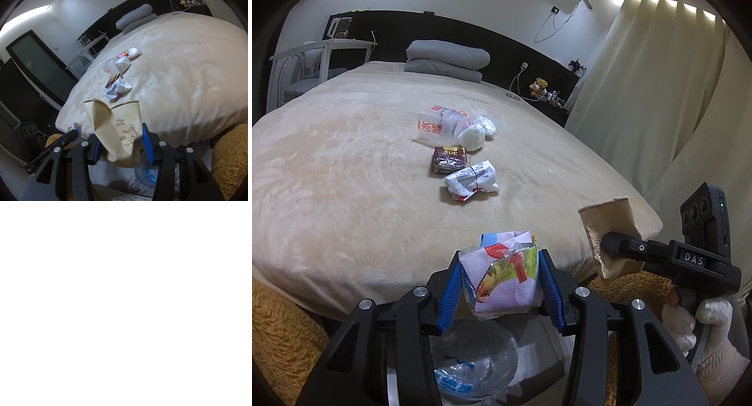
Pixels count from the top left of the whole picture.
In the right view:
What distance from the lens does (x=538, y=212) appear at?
1.030ft

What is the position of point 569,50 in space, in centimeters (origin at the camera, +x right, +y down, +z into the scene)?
(81.9, -196.5, 170.2)

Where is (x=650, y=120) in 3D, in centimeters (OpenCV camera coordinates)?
(114.8, -67.9, 105.8)

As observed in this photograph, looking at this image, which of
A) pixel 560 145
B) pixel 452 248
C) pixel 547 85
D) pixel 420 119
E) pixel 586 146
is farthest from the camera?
pixel 547 85

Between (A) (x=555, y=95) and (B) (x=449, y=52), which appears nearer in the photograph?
(B) (x=449, y=52)

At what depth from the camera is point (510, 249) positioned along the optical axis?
10.9cm

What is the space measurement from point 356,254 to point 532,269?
169mm

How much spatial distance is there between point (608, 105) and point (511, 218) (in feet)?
6.026

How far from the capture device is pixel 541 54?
165.4cm

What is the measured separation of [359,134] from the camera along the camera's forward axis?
0.847 ft

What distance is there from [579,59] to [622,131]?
1.393 meters

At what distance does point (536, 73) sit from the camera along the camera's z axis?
180.6cm

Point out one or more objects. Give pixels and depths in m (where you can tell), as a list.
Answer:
- dark red packet (449,159): 0.272 m
- clear bag (471,362)
- white packet (471,181): 0.257 m
- crumpled snack wrapper (502,281): 0.103 m
- clear plastic cup (443,128)
- bed (346,187): 0.184 m

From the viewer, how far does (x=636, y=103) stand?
1156mm

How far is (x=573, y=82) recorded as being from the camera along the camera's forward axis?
2.006 meters

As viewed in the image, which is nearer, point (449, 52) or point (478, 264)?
point (478, 264)

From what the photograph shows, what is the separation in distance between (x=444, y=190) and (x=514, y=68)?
207.6 centimetres

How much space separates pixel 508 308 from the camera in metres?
0.101
